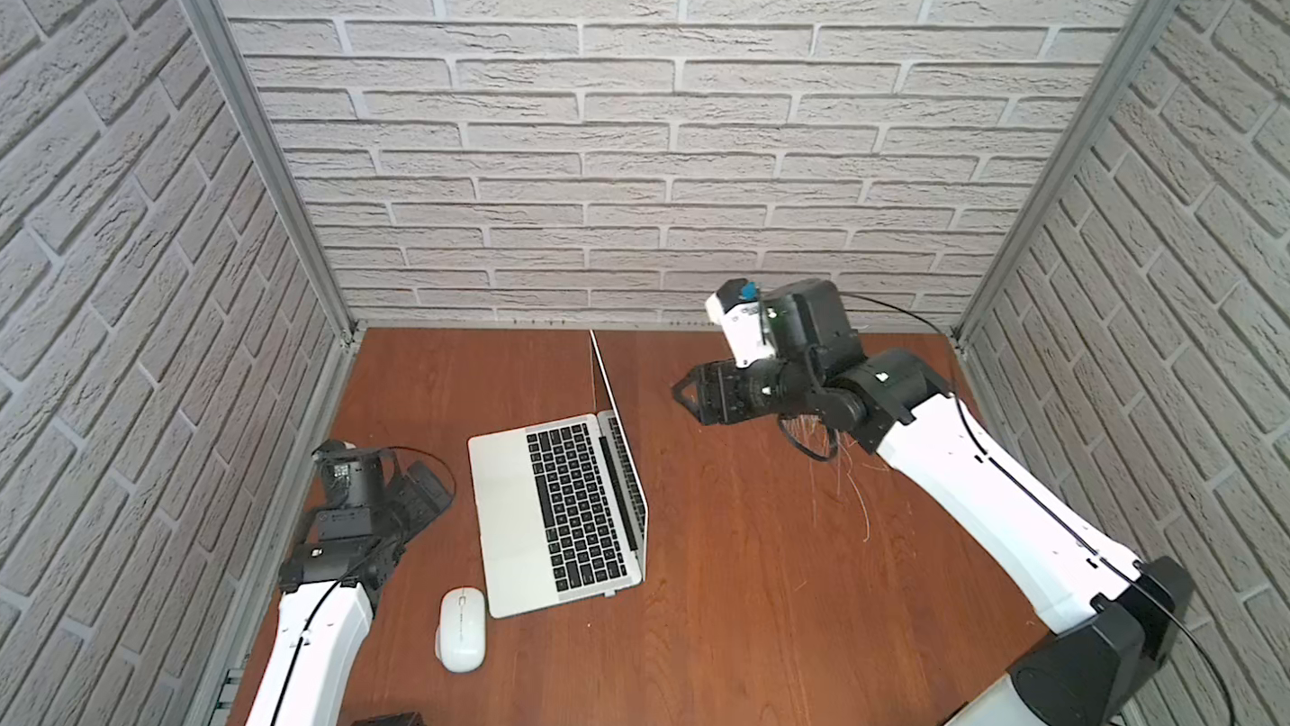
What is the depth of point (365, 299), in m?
1.232
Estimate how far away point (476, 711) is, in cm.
81.6
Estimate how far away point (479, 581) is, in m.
0.914
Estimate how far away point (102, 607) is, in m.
0.692
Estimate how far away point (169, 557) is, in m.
0.792
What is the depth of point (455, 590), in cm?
89.9
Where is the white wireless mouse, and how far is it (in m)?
(461, 636), 0.842 m
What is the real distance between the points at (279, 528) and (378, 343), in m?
0.371
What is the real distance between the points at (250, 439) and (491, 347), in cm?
42.1
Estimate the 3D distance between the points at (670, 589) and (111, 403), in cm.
70.3
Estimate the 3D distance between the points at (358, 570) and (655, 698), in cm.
44.6
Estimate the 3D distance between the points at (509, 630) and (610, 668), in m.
0.144
